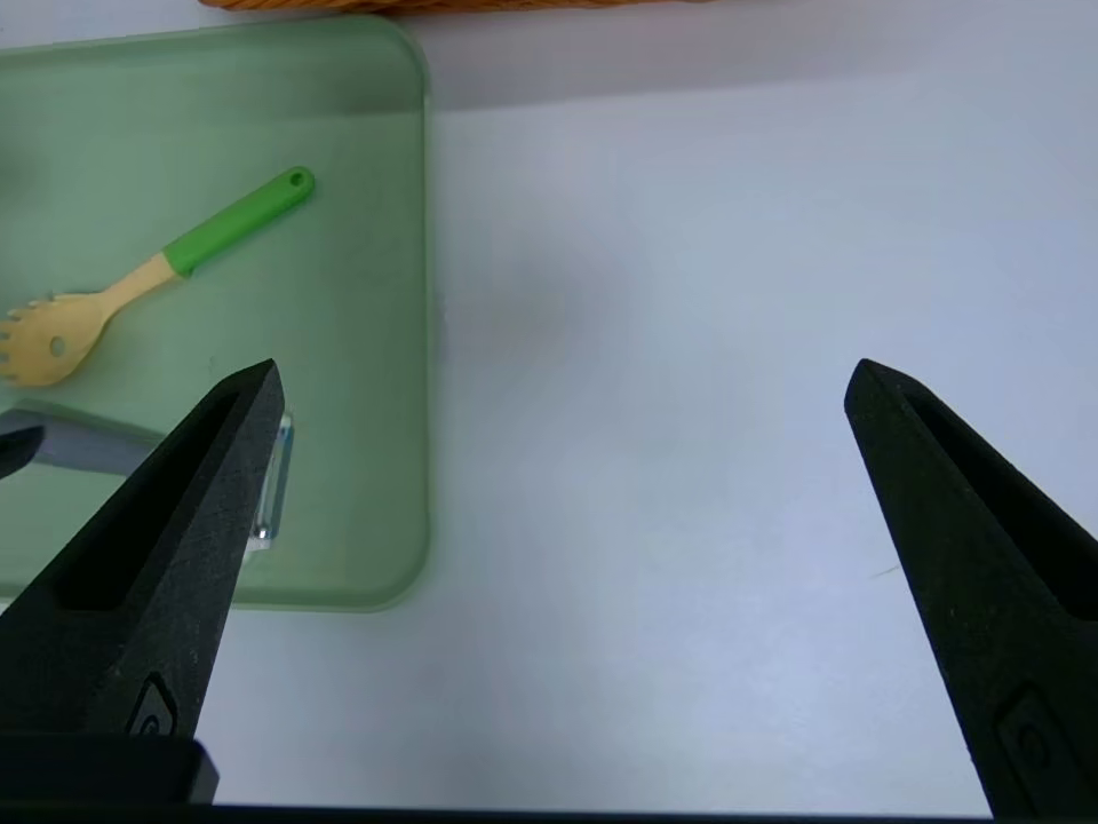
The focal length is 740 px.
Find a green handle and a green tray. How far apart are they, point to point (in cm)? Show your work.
Green handle: pixel (286, 190), depth ≈ 33.6 cm
Green tray: pixel (66, 150), depth ≈ 36.5 cm
Offset in the image plane ≈ 12.1 cm
Depth offset = 36.5 - 33.6 = 2.9 cm
Total distance = sqrt(offset in the image plane^2 + depth offset^2) = sqrt(12.1^2 + 2.9^2) = 12.4 cm
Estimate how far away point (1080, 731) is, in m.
0.066
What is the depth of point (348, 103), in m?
0.345
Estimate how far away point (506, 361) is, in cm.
33.3
